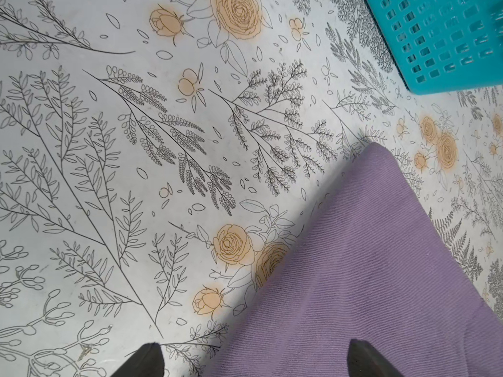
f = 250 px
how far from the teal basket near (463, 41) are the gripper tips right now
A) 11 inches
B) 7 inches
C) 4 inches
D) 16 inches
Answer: A) 11 inches
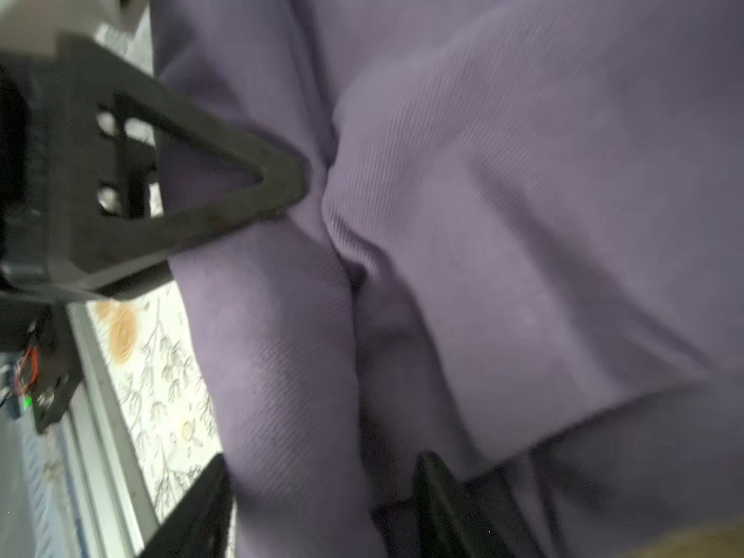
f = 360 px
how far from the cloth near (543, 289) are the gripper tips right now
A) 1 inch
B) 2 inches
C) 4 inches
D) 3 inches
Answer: D) 3 inches
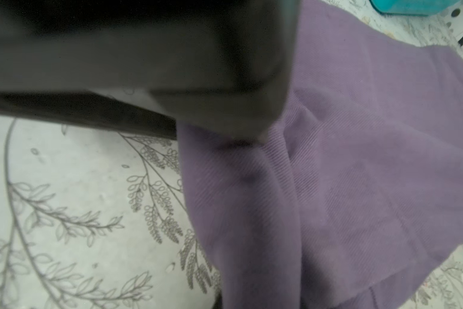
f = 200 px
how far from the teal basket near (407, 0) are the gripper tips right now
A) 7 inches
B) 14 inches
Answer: B) 14 inches
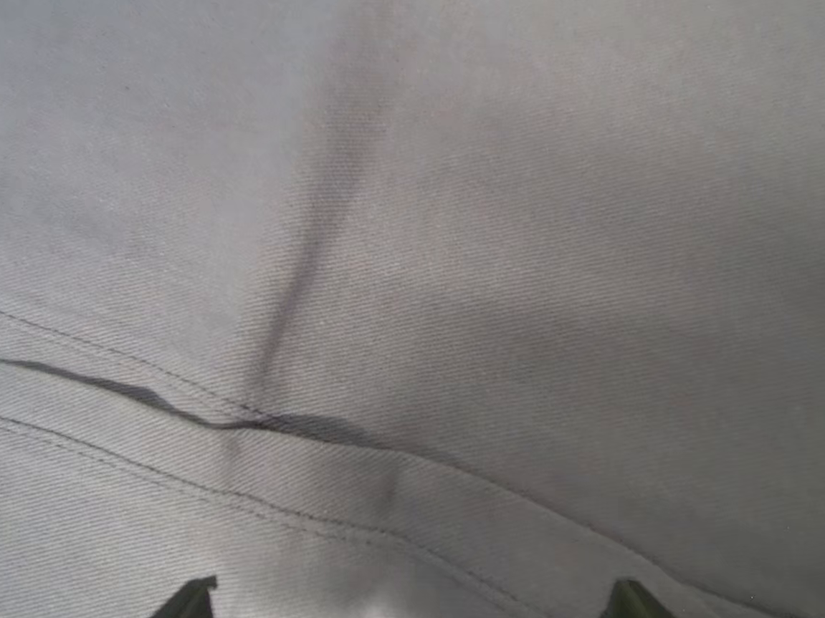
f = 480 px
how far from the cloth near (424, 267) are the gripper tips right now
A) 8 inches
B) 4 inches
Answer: B) 4 inches
